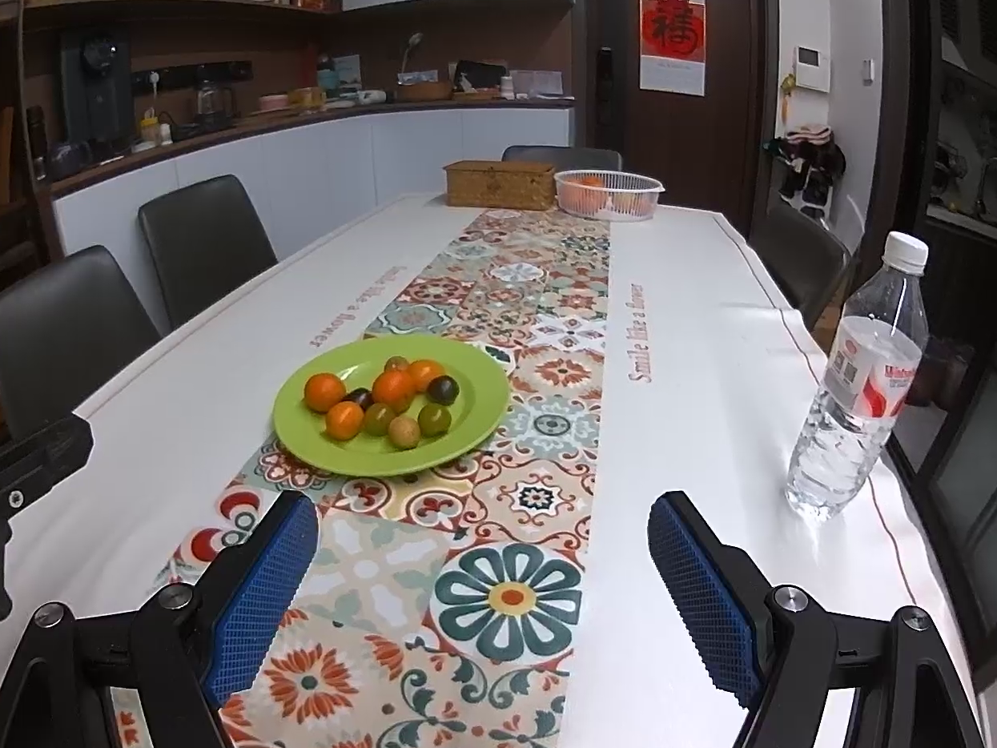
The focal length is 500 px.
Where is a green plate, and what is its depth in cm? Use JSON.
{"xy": [477, 411], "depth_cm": 42.5}
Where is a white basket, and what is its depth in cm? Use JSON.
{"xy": [625, 197], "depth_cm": 98.1}
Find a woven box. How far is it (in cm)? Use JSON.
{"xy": [477, 182], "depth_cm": 110.9}
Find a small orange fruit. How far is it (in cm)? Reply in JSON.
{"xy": [424, 371], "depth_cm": 45.6}
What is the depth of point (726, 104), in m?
1.963
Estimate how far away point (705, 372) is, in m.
0.496
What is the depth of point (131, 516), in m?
0.320
